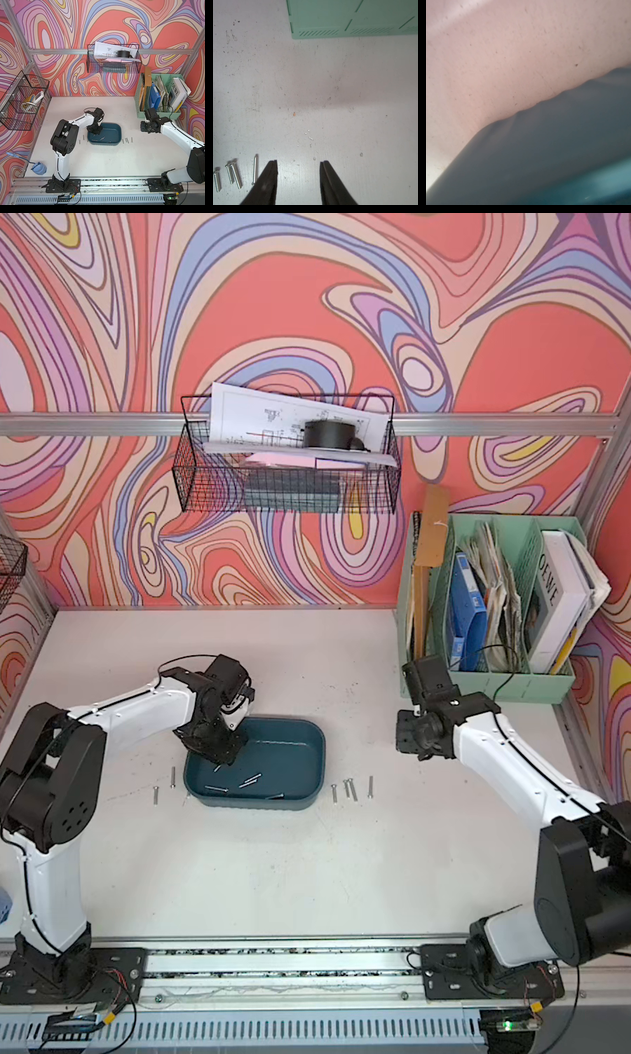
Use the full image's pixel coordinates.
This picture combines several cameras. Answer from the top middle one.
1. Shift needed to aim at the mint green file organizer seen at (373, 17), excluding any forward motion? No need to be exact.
Translate 9 centimetres right and 11 centimetres up.
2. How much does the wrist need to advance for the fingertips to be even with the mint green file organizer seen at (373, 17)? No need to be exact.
12 centimetres in the pointing direction.
